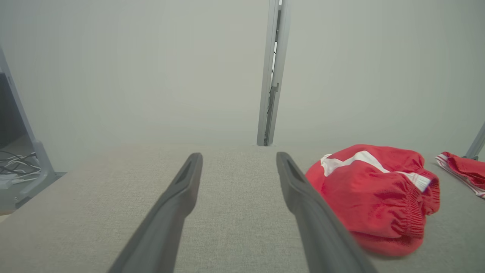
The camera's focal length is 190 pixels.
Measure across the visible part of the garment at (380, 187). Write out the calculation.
Real size ≈ 16.1 cm
Edges: (348, 147), (422, 240)
Apparent size = √((422 − 348)² + (240 − 147)²) = 119 px
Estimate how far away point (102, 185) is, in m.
0.32
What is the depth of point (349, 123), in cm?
78.3
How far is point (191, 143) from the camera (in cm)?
79.6
